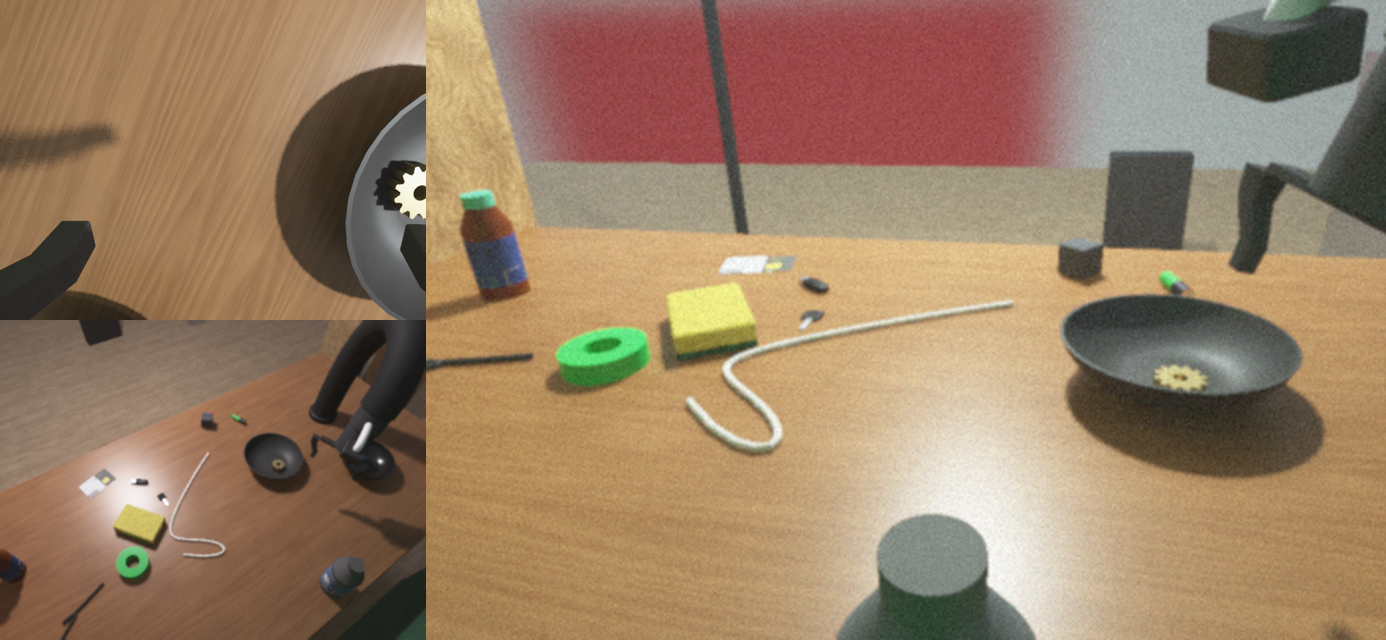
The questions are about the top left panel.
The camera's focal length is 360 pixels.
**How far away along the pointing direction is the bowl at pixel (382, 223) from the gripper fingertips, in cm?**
Roughly 11.4 centimetres ahead of the tips.

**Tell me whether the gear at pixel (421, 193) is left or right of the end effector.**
Right, no doubt.

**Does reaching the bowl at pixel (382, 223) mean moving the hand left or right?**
From what I can see, right.

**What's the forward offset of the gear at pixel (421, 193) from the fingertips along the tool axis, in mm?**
116 millimetres in the pointing direction.

